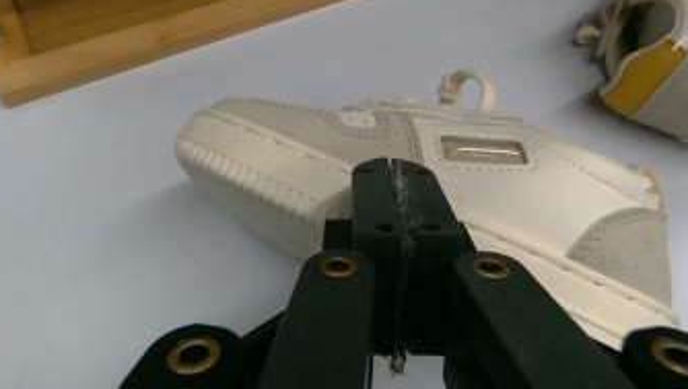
**Please estimate how far the spot at (248, 194) lies from the spot at (458, 359). Report lengths in cm.**
7.6

**How far from the camera would you say the spot at (62, 346) is? Report lengths in cm.**
16.0

**Along the viewing direction, how far away is the spot at (260, 173)? Report lengths in cm.**
12.7

